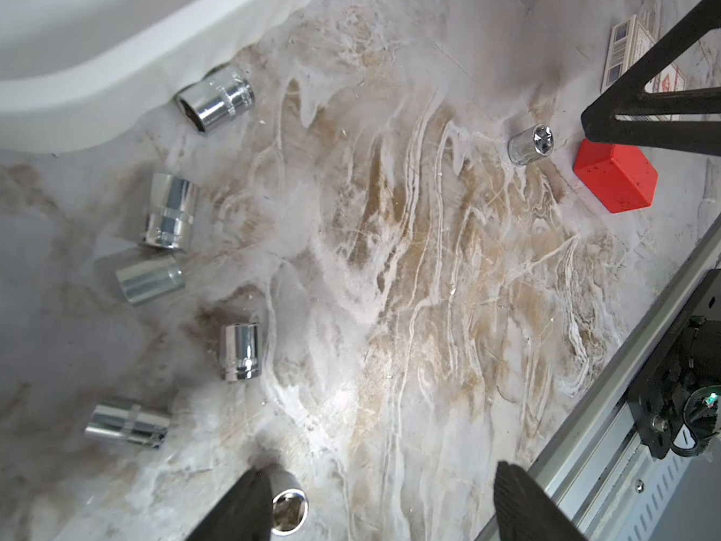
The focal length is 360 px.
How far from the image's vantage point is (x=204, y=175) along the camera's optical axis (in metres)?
0.159

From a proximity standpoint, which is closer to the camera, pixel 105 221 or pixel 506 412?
pixel 105 221

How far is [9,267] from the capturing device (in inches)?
5.19

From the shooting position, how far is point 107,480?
13.9cm

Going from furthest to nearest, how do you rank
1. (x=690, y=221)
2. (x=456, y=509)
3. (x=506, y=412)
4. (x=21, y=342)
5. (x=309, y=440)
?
(x=690, y=221)
(x=506, y=412)
(x=456, y=509)
(x=309, y=440)
(x=21, y=342)

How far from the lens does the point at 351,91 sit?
190 mm

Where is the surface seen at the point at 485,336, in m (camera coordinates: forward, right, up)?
(0.220, 0.079, -0.039)

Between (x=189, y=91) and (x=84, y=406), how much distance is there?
116 millimetres

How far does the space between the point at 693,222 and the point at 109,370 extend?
48.6 centimetres

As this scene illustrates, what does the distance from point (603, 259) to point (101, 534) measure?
338 mm

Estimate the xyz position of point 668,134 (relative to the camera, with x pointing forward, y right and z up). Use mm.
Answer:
(158, 142, 59)

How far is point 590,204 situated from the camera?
0.894 ft

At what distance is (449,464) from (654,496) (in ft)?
0.770

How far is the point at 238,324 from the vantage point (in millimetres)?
149

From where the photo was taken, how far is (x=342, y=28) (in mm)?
189

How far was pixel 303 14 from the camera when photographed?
0.594 ft

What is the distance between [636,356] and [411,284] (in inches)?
9.01

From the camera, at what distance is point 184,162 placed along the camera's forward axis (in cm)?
15.6

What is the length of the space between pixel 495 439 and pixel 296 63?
0.228 meters

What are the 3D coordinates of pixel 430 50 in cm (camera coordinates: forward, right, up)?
(21.2, 4.2, 12.0)

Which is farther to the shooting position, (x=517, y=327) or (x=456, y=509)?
(x=517, y=327)

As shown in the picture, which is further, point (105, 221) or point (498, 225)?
point (498, 225)

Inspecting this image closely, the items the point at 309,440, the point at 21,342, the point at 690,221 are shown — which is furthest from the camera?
the point at 690,221
